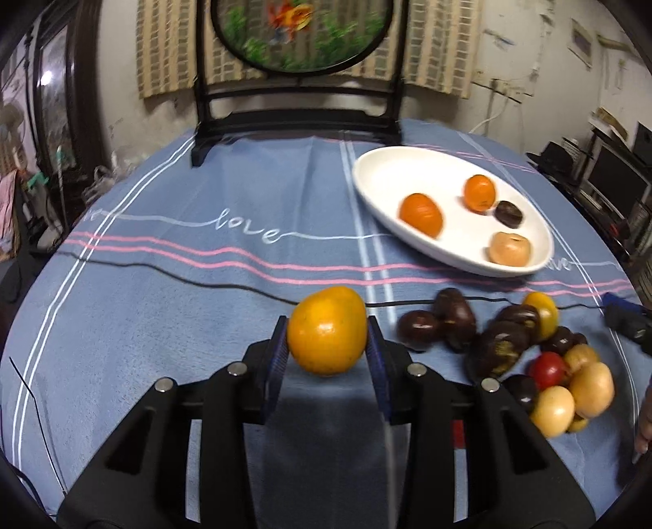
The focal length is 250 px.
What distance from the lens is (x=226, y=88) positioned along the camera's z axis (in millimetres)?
825

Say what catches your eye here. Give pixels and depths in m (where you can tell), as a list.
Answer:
- yellow-orange fruit [327, 331]: 0.096 m
- round painted screen [301, 32]
- blue tablecloth [162, 318]: 0.148 m
- white oval plate [390, 171]: 0.308 m

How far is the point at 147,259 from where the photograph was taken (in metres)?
0.183

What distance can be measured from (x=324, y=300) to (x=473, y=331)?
0.321ft

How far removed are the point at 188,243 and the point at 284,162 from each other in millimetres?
187

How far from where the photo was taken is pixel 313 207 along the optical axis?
0.255 meters

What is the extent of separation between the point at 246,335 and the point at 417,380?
0.112 m

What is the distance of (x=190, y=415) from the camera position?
0.063 m

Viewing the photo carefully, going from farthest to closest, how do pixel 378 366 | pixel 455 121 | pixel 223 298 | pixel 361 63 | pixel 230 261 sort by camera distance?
pixel 455 121, pixel 361 63, pixel 230 261, pixel 223 298, pixel 378 366

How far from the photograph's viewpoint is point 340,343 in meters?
0.096

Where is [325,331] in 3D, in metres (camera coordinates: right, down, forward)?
(0.000, 0.029, 0.096)

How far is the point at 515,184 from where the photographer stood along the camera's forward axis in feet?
1.117

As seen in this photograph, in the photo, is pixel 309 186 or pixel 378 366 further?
pixel 309 186

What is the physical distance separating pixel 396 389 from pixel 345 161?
33.5 centimetres

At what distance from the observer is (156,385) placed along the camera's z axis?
0.202 ft

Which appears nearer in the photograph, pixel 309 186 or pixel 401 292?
pixel 401 292

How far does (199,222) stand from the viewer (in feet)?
0.740

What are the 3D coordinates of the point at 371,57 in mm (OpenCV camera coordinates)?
(169, -747, 705)
